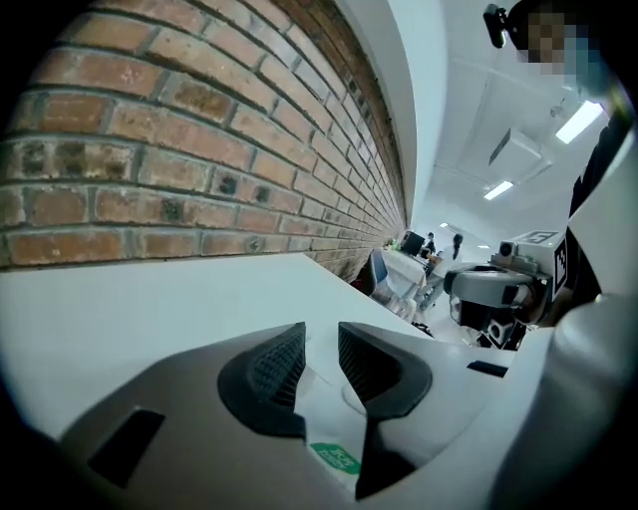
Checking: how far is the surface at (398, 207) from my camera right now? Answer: Roughly 169.4 centimetres.
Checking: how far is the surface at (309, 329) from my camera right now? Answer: Roughly 22.8 centimetres.
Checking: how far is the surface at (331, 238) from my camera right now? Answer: Roughly 66.4 centimetres.
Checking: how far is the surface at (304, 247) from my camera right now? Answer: Roughly 52.7 centimetres.
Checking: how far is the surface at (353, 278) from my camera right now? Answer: Roughly 141.1 centimetres.
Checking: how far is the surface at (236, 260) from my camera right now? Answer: Roughly 31.2 centimetres.
